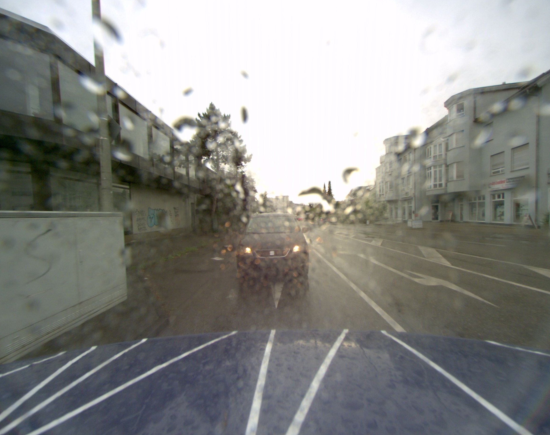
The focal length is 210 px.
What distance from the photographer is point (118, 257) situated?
361 cm

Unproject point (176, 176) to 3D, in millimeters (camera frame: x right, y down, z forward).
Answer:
(-6839, -2801, 14929)

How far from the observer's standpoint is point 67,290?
8.83 feet

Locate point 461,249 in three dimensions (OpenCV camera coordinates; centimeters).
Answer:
(790, 136, 910)

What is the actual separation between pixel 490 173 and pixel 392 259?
61.0ft

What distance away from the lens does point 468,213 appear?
2137 cm

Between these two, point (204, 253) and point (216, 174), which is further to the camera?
point (216, 174)

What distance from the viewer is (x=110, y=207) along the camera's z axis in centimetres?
1271

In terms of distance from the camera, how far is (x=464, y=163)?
19973 millimetres

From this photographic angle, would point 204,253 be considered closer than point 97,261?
No

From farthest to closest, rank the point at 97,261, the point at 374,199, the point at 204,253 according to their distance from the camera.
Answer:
the point at 374,199
the point at 204,253
the point at 97,261

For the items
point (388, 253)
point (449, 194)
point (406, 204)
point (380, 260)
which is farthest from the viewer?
point (406, 204)

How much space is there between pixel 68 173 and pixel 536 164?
27.2 m

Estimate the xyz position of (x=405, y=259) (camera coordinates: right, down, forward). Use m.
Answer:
(4.59, 1.49, 7.57)

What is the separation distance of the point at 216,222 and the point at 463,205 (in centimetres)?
2538

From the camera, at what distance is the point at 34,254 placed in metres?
2.36

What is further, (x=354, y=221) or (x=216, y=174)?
(x=354, y=221)

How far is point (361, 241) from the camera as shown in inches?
517

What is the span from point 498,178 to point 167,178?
2532cm

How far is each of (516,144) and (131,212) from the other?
87.2 feet

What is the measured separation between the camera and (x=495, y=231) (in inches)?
584

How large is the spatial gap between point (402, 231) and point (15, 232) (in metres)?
22.9

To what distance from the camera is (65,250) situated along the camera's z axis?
8.88 ft
